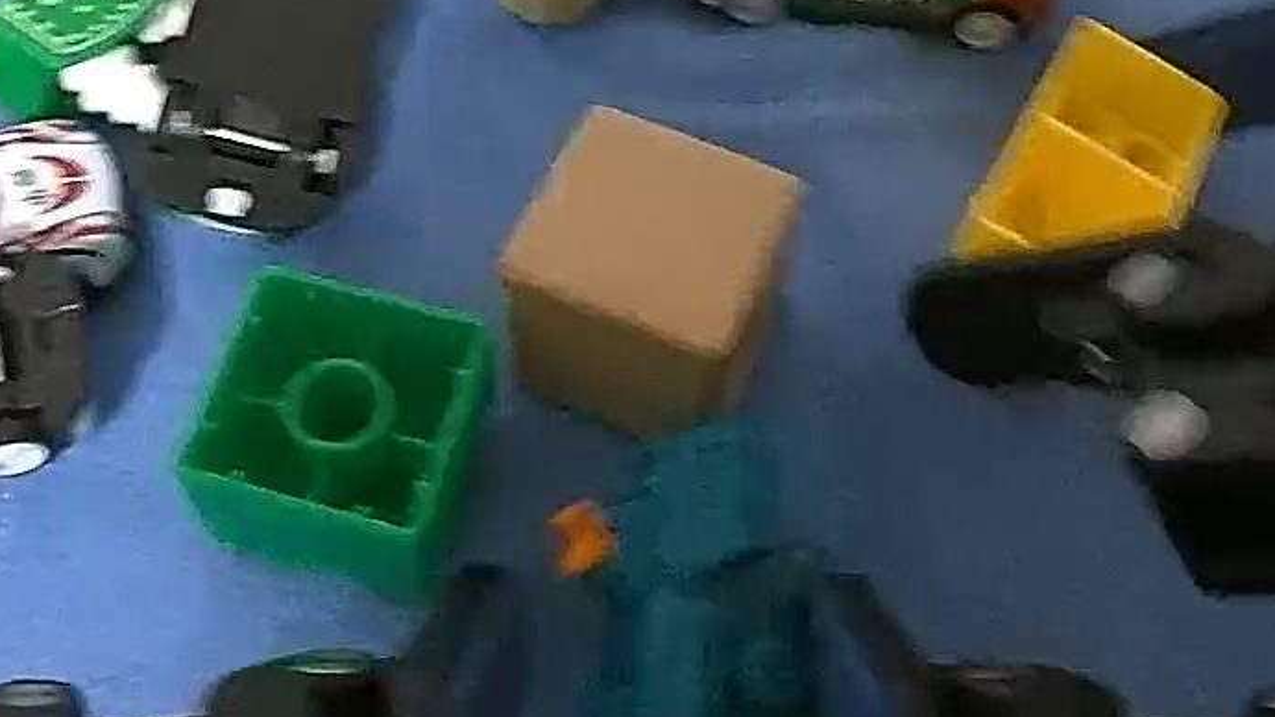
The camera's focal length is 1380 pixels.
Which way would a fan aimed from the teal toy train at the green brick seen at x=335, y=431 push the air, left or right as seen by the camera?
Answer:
left
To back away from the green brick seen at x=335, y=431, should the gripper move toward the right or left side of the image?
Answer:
right
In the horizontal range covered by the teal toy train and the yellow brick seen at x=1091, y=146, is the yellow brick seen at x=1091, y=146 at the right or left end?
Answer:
right
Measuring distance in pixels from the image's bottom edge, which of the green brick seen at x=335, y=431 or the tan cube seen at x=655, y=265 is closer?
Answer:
the green brick
